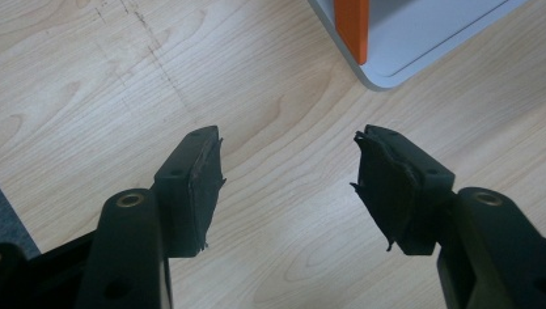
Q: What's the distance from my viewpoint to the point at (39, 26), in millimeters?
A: Around 226mm.
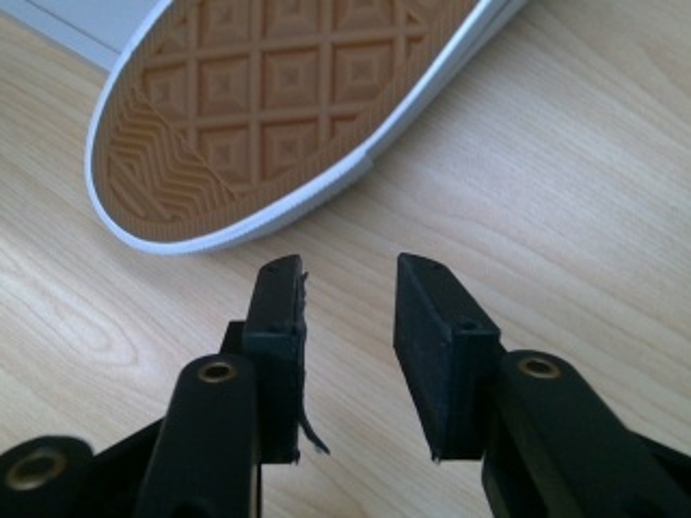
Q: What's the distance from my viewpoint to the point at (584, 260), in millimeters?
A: Around 204mm.
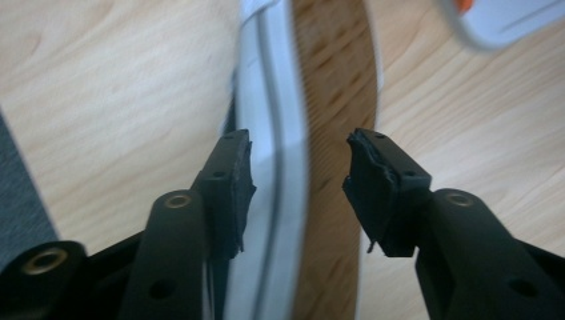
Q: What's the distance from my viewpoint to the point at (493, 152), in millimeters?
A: Around 195mm.
